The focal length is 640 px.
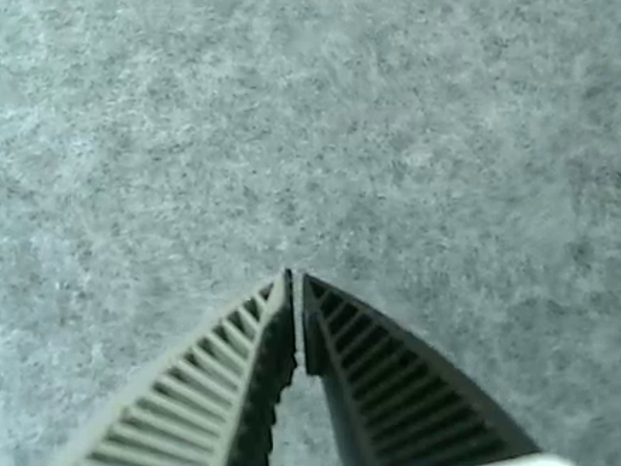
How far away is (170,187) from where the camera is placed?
0.557 ft

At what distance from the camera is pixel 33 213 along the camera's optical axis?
0.173 metres

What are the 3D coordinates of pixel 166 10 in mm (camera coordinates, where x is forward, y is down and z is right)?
(178, -61, -40)

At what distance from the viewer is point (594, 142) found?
0.157 metres

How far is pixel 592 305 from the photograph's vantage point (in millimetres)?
151

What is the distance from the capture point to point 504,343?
0.152m

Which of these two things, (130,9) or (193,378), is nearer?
(193,378)

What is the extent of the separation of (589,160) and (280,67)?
84 millimetres

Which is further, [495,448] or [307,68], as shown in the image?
[307,68]

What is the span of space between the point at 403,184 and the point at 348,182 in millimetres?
14

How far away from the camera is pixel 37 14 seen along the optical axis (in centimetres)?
18.3

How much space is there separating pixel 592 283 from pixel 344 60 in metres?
0.086

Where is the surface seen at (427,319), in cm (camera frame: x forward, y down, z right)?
(15.5, 2.1, 2.9)

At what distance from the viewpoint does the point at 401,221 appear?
0.160 metres

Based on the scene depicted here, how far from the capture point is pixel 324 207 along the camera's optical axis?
0.537 ft

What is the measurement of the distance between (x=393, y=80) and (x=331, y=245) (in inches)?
1.86

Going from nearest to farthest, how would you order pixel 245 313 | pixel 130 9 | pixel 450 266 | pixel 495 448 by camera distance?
pixel 495 448, pixel 245 313, pixel 450 266, pixel 130 9
